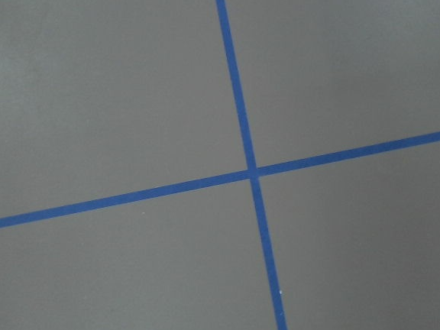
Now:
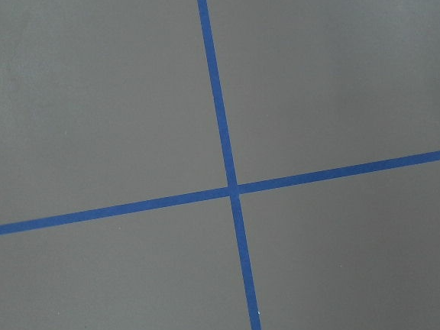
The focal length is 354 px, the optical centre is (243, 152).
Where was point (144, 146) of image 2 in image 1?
[165, 132]
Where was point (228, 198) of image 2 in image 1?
[247, 180]
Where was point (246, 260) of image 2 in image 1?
[267, 241]
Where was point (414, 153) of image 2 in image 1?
[429, 133]
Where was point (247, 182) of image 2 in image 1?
[266, 165]
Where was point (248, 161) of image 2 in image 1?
[267, 145]
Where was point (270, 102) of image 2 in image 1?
[286, 87]
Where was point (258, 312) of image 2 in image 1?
[280, 292]
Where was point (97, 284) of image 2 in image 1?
[122, 268]
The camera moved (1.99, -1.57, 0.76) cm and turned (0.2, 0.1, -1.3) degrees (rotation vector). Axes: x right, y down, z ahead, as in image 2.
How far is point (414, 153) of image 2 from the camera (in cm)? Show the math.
Match in image 1: (429, 133)
Lens distortion: small
Corrected for the turn = (429, 133) rotated by (-0.2, -0.1, 1.3) degrees = (429, 138)
Parallax in x = 429 - 414 = 15 px
Pixels from centre = 429 - 243 = 186 px
Depth = (focal length · move right - pixels from centre · move ahead) / parallax = (354 · 1.99 - 186 · 0.76) / 15 = (704.46 - 141.36) / 15 = 563.1 / 15 = 37.5 cm
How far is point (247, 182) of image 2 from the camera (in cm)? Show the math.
Match in image 1: (266, 165)
Lens distortion: small
Corrected for the turn = (266, 165) rotated by (-0.2, -0.1, 1.3) degrees = (265, 167)
Parallax in x = 265 - 247 = 18 px
Pixels from centre = 265 - 243 = 22 px
Depth = (focal length · move right - pixels from centre · move ahead) / parallax = (354 · 1.99 - 22 · 0.76) / 18 = (704.46 - 16.72) / 18 = 687.74 / 18 = 38.2 cm
